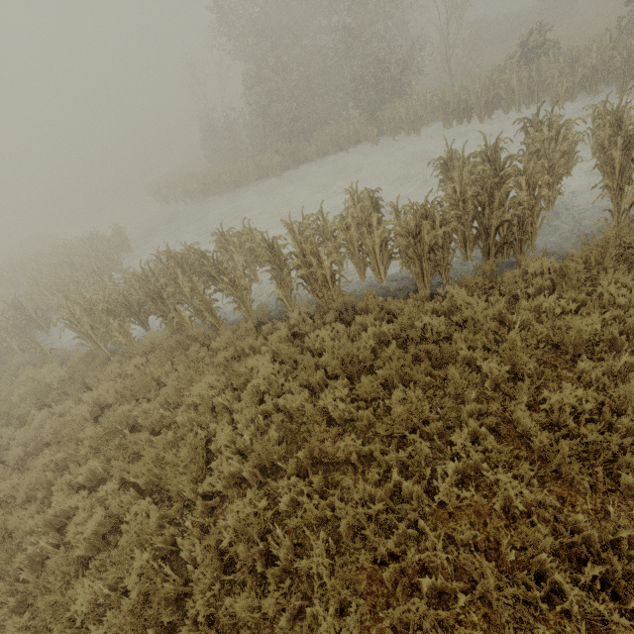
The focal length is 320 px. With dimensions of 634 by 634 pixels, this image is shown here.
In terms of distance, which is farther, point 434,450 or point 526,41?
point 526,41

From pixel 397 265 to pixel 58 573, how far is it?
28.1ft

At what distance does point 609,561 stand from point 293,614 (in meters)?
3.08

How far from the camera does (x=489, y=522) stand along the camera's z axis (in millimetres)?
3488

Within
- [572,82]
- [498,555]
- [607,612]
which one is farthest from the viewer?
[572,82]

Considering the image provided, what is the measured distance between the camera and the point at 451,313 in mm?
6086

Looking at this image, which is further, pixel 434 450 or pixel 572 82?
pixel 572 82

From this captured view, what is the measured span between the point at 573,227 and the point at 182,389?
938 centimetres

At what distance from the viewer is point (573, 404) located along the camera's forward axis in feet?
12.3

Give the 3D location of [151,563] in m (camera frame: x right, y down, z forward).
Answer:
(-2.11, 3.13, 4.03)

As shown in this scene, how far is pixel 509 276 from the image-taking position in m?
5.77

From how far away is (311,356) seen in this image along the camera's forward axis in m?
6.04

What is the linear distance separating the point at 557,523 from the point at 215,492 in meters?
4.36

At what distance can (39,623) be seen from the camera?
3.83 m

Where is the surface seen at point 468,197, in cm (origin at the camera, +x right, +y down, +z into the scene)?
(300, -237, 630)

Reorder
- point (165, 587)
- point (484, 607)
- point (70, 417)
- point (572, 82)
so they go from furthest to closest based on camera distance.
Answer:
point (572, 82) > point (70, 417) > point (165, 587) > point (484, 607)

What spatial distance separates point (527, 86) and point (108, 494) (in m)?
20.7

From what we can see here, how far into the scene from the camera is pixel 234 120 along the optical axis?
2980 cm

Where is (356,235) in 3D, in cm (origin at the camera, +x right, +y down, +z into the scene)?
(90, -188, 729)

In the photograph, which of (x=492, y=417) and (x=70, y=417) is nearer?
(x=492, y=417)

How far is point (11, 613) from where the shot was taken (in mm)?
4387

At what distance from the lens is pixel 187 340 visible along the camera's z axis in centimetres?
811

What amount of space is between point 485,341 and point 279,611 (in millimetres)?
4282
